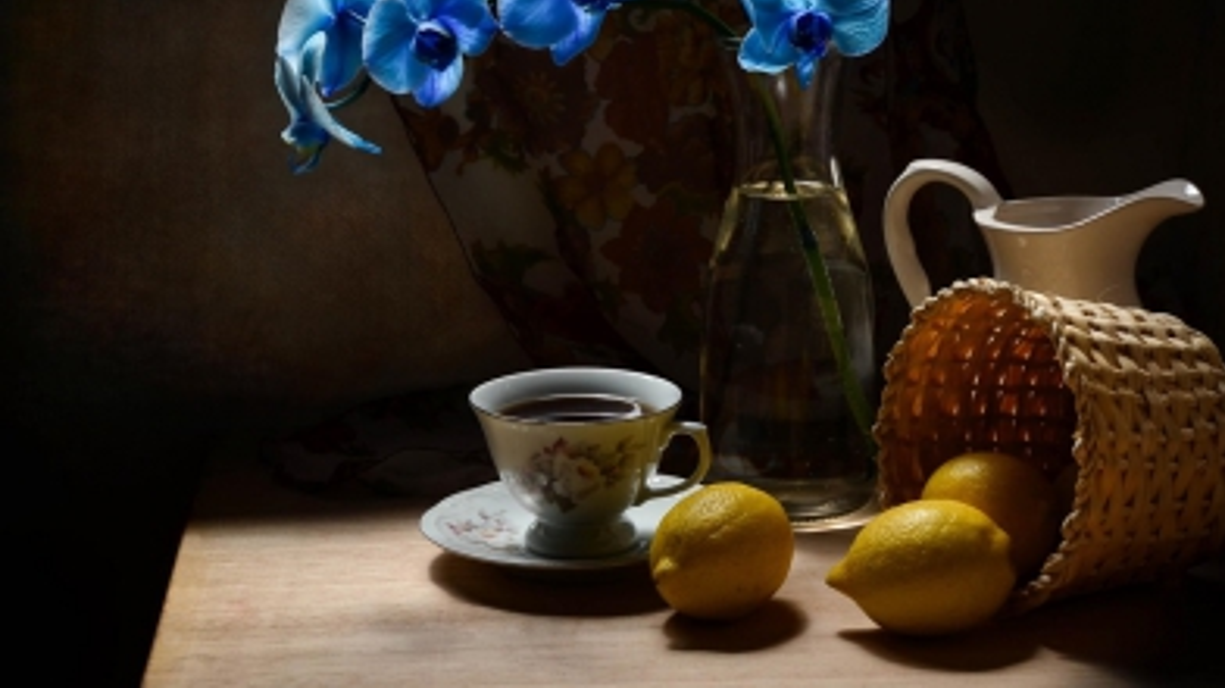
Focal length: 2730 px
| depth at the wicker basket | 137 centimetres |
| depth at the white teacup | 132 centimetres |
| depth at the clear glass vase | 142 centimetres |
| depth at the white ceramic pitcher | 140 centimetres |
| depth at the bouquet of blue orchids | 127 centimetres |
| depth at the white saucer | 138 centimetres |
